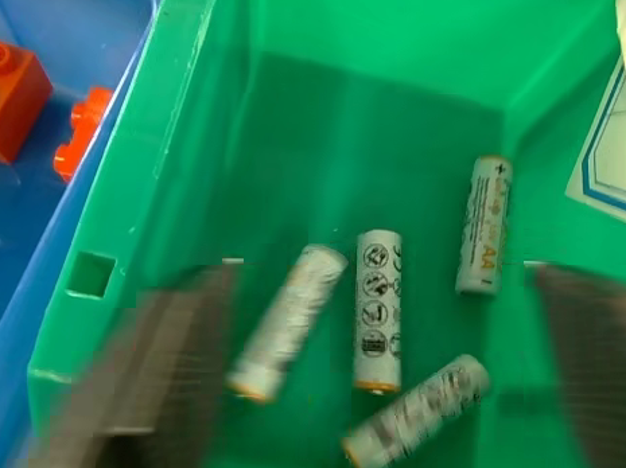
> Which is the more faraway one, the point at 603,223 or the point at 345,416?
point at 345,416
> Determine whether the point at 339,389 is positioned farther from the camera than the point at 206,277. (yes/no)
yes
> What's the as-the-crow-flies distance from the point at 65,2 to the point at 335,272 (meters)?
0.12
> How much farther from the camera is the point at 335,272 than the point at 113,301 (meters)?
0.09
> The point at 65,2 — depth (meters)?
0.16
